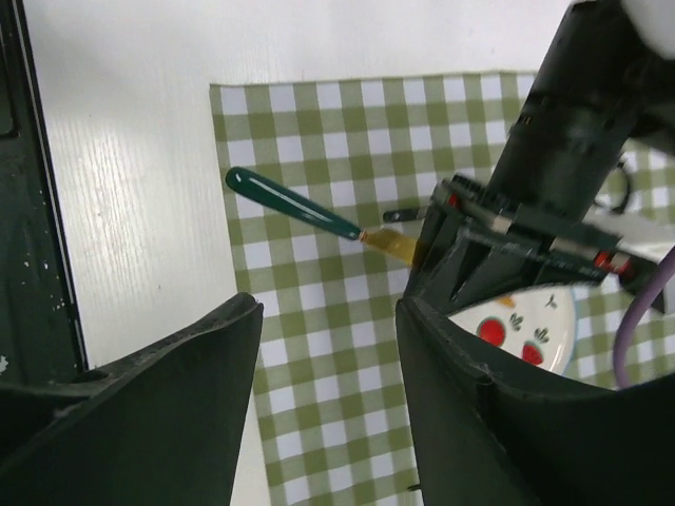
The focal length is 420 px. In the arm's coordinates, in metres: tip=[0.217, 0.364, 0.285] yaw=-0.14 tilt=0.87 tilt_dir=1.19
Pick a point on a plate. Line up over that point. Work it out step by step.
Plate: pixel (531, 324)
Where the gripper would land: (258, 261)
Error right in the image: about 0.316 m
Error up in the image: about -0.077 m
Image right, in the arm's axes = (cos(yaw), sin(yaw)) = (cos(-0.14), sin(-0.14)) = (0.990, -0.140)
Image up, in the arm's axes = (-sin(yaw), cos(yaw)) = (0.140, 0.990)
Move = error right * image right + error up * image up = 0.316 * (0.990, -0.140) + (-0.077) * (0.140, 0.990) = (0.302, -0.120) m
Target = tip + move = (0.217, 0.364) + (0.302, -0.120) = (0.519, 0.244) m
Distance to move = sqrt(0.302^2 + (-0.120)^2) = 0.325 m
Lined up before the move (within 0.02 m)? 0.325 >= 0.02, so no
